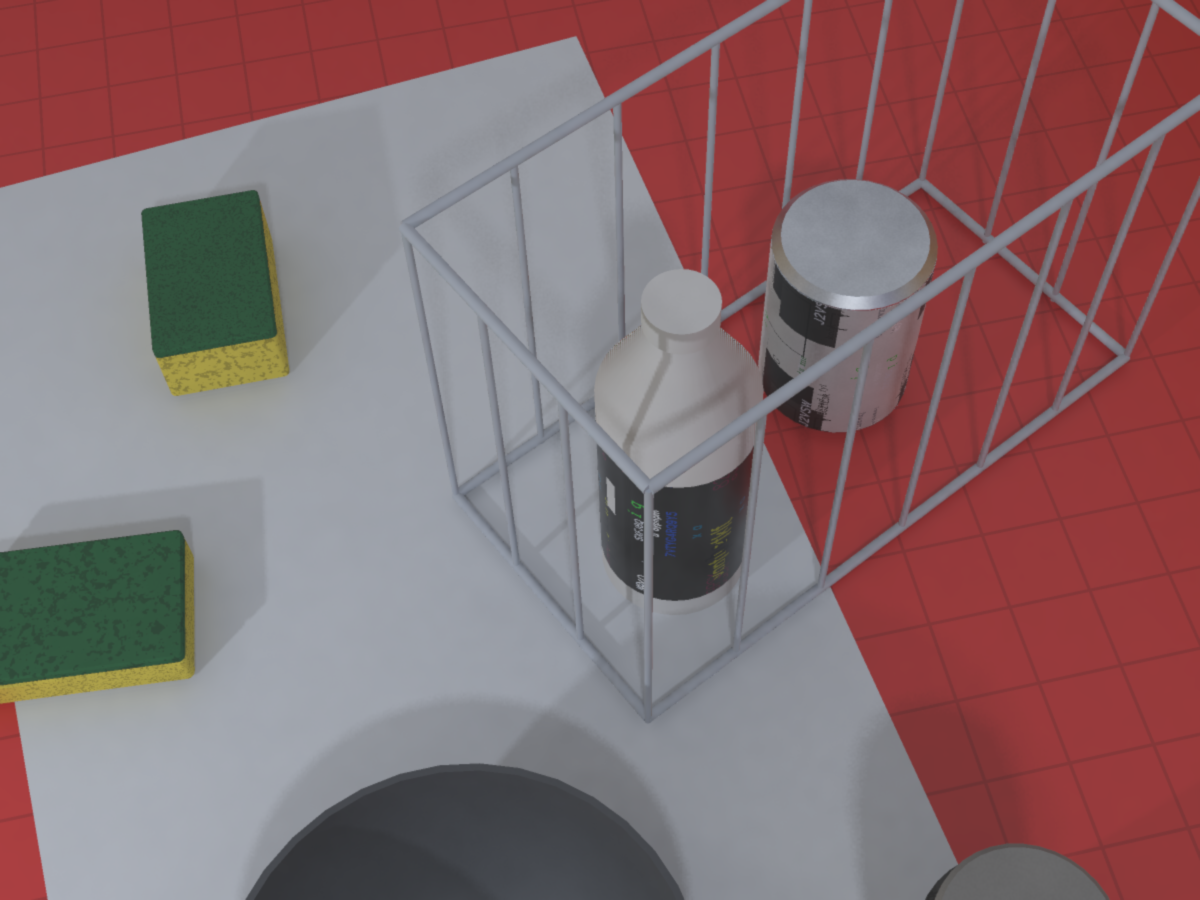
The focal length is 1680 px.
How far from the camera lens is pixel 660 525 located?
0.701m

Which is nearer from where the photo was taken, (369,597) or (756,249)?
(369,597)

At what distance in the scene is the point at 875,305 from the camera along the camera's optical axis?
730mm

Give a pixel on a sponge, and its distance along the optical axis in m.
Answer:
(213, 293), 0.825 m

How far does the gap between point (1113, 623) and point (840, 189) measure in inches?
9.22

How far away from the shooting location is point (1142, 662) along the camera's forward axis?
75.6 cm

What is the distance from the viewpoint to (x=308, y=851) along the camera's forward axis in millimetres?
657

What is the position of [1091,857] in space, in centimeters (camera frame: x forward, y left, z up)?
(71.0, -20.8, -17.3)

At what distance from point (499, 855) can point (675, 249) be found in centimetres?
34.4

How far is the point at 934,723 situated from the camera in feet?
2.439

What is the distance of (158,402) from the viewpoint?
33.10 inches

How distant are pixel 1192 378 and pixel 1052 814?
0.245 meters

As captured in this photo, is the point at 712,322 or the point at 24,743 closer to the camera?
the point at 712,322

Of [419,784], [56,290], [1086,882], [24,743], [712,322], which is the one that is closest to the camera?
[1086,882]

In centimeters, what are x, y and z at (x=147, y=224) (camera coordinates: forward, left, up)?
(84.8, 22.9, 11.4)

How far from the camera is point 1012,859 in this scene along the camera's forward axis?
56.9 cm

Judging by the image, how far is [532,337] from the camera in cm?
74.6

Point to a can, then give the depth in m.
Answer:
(839, 292), 0.730 m

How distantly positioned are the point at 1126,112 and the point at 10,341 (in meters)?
0.612
